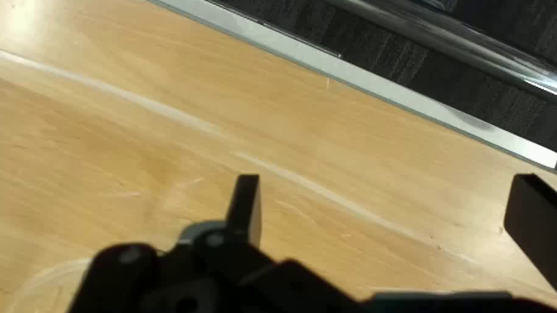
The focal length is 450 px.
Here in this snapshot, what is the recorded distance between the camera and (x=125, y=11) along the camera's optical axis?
26.6 cm

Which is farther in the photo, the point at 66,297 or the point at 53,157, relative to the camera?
the point at 66,297

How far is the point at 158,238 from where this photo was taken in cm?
29.3

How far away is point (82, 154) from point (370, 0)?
0.21 meters

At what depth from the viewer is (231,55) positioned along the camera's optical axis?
26.8 cm

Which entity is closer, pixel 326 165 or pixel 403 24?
pixel 326 165

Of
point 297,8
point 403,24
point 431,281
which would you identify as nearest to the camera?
point 431,281

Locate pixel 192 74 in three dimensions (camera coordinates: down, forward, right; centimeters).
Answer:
(-4.8, 27.1, -5.0)

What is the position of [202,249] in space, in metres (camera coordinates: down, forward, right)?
(0.022, 0.107, -0.018)

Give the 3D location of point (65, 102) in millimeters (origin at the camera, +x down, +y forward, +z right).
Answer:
(-32, 278, -126)

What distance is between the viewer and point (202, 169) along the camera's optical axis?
28.3 cm

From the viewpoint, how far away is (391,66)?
43.79 inches

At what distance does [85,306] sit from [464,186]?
0.802ft

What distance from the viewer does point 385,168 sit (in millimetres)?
277

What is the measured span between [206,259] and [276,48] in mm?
200

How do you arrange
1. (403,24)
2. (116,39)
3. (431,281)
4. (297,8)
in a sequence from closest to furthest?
1. (116,39)
2. (431,281)
3. (403,24)
4. (297,8)

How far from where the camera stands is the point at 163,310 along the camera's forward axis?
9.8 cm

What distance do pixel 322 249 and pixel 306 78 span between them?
0.11m

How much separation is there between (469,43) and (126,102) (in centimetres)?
23.3

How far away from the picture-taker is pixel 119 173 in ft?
0.94

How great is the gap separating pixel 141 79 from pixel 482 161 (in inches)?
8.42

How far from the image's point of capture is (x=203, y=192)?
286mm

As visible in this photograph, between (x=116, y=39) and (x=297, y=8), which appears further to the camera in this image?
(x=297, y=8)
